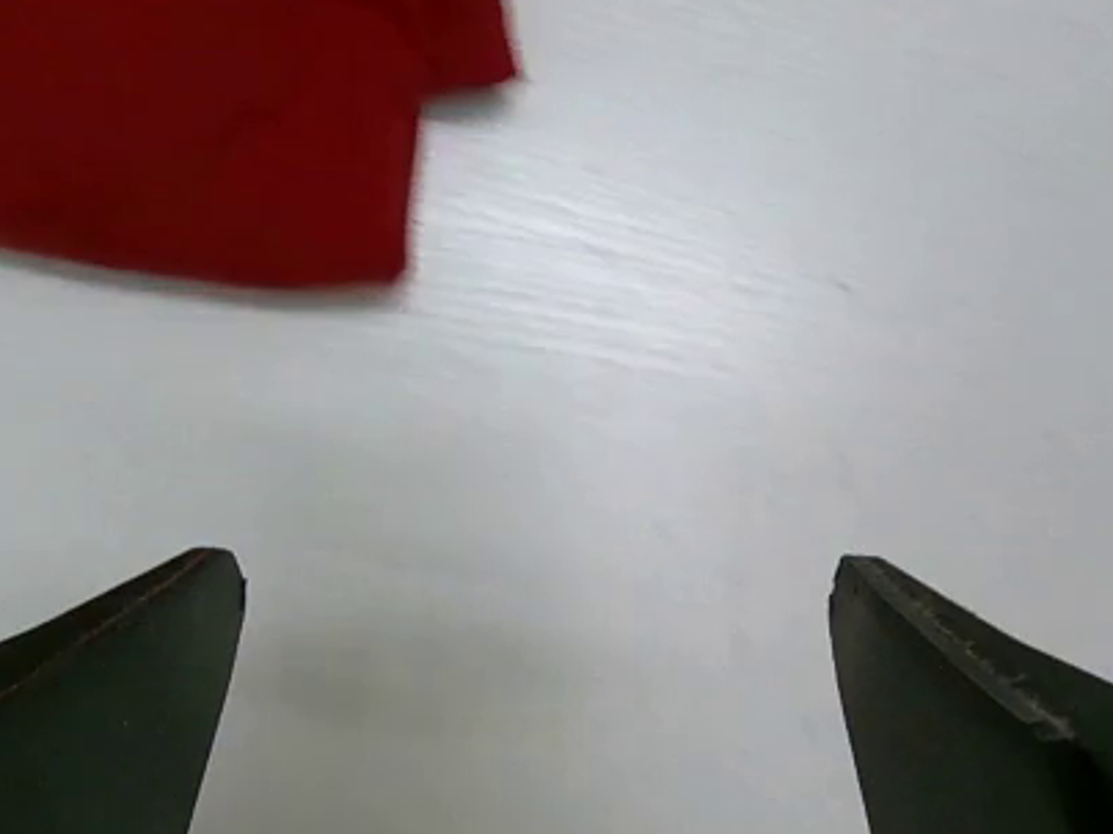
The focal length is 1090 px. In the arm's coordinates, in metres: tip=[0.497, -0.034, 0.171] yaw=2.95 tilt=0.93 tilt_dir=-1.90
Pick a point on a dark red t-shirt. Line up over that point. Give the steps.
Dark red t-shirt: pixel (92, 4)
Going straight down, the gripper lands at: (454, 535)
Offset right in the picture: about -0.099 m
Offset up in the picture: about 0.144 m
Picture right, in the arm's axes = (cos(yaw), sin(yaw)) = (cos(2.95), sin(2.95)) = (-0.982, 0.190)
Picture up, in the arm's axes = (-sin(yaw), cos(yaw)) = (-0.190, -0.982)
Move = offset right * picture right + offset up * picture up = -0.099 * (-0.982, 0.190) + 0.144 * (-0.190, -0.982) = (0.070, -0.160) m
Goal = tip + move = (0.497, -0.034) + (0.070, -0.160) = (0.567, -0.194) m
Distance to move = sqrt(0.070^2 + (-0.160)^2) = 0.175 m
Lined up before moving (within 0.02 m)? 0.175 >= 0.02, so no
